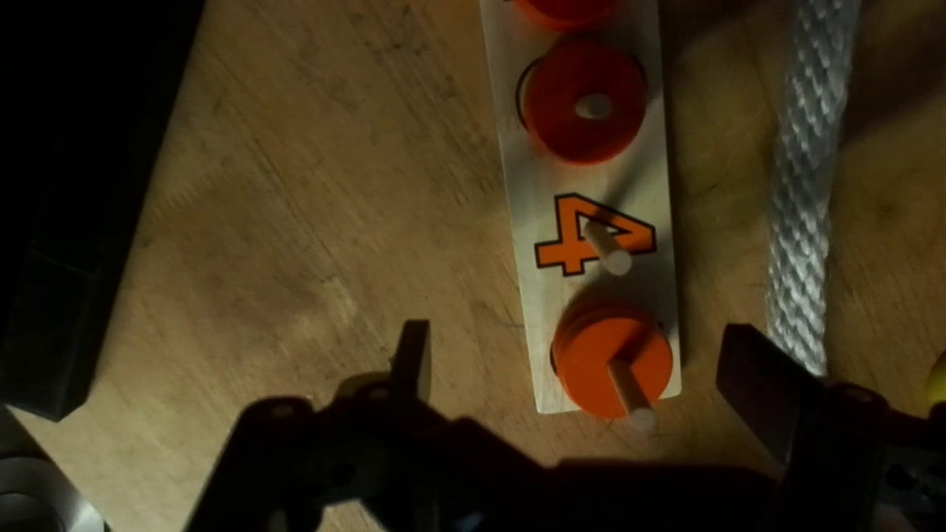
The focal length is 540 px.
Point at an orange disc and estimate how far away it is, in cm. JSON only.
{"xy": [582, 71], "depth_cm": 15.6}
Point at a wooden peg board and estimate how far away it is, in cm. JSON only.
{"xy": [622, 185], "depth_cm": 17.5}
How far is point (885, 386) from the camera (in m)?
0.205
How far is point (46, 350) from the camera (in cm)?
19.2
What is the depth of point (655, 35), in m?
0.164
